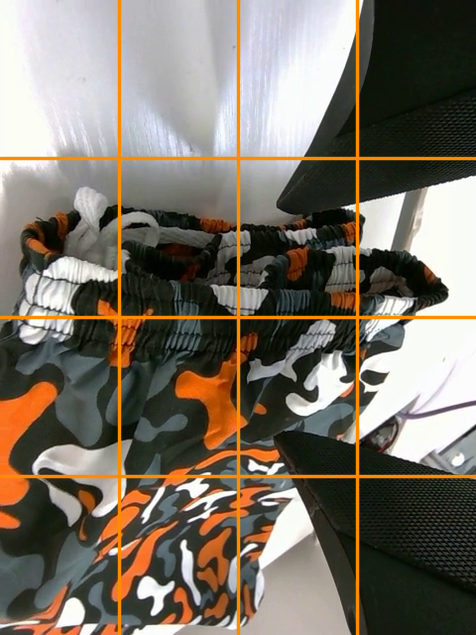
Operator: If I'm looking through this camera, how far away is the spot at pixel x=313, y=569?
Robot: 714 mm.
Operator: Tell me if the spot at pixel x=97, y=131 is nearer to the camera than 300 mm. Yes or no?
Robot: yes
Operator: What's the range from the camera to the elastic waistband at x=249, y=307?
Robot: Approximately 129 mm.
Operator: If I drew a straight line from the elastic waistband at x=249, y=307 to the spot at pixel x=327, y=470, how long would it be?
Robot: My estimate is 55 mm.
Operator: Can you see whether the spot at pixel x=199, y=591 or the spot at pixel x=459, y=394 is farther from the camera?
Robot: The spot at pixel x=459, y=394.
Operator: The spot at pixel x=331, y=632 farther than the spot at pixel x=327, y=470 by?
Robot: The spot at pixel x=331, y=632 is farther by 532 mm.
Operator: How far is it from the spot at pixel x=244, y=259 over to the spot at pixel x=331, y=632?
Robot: Close to 751 mm.
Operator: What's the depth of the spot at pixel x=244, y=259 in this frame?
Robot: Depth: 177 mm.
